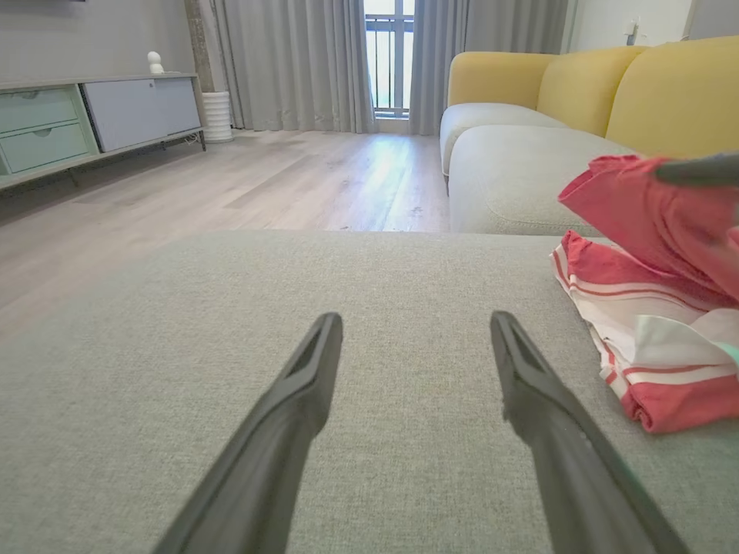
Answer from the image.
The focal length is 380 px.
Query: The yellow sofa @ (692,85) vs the low cabinet @ (37,130): is the first one nearer the camera? Return JSON.
Result: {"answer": true}
Query: Point (735,470) vs point (648,88): is the first one nearer the camera? Return JSON.
Result: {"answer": true}
Query: Point (408,476) vs point (605,45): is the first one nearer the camera? Return JSON.
Result: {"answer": true}
Query: Point (311,55) vs point (59,62): is the first one nearer the camera? Return JSON.
Result: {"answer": false}
Query: Give an estimate of the distance between point (59,62) and the low cabinet @ (37,130). I need it in centimeters. Return JSON.
Result: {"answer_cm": 68}
